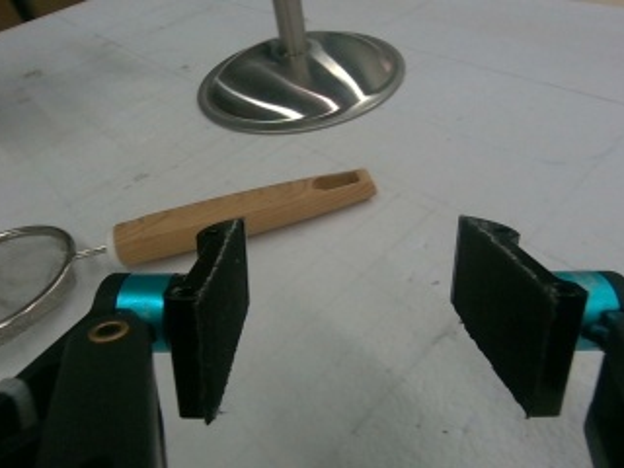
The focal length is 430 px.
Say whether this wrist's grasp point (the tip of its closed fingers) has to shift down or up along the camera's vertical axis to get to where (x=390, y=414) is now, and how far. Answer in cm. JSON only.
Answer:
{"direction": "down", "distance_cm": 5.1}

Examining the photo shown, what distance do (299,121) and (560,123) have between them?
0.14m

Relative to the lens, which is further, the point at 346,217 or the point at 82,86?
the point at 82,86

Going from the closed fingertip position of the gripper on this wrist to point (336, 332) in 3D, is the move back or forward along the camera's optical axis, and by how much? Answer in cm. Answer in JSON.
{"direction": "forward", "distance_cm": 4.5}

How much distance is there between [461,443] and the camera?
4.96 inches

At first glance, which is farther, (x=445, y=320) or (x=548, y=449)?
(x=445, y=320)

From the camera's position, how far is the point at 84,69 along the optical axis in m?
0.38

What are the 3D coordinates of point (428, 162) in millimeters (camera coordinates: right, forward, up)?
(60, 219, 37)

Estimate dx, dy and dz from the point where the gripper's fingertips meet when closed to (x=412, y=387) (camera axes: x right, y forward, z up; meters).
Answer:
(0.025, 0.027, -0.044)

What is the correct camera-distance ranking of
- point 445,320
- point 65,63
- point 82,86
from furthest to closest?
point 65,63
point 82,86
point 445,320

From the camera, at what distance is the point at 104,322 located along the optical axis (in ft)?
0.22

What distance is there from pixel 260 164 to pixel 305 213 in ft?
0.19

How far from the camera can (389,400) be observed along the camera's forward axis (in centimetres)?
13.8

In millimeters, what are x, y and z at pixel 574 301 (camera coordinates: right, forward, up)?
(40, 65, -10)

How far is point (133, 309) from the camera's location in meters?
0.07

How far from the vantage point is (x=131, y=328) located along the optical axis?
0.07m

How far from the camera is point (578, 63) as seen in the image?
26.7 cm

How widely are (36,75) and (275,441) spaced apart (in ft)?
1.33

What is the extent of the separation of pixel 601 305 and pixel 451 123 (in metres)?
0.19

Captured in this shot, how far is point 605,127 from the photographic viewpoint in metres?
0.22

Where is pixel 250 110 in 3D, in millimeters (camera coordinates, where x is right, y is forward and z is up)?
(-40, 272, 80)

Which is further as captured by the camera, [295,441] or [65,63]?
[65,63]

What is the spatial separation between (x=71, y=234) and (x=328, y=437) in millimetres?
168

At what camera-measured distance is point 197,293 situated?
0.07 metres

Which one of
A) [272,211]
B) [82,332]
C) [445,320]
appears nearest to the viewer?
[82,332]

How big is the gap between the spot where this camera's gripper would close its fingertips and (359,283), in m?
0.06

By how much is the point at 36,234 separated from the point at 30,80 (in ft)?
0.81
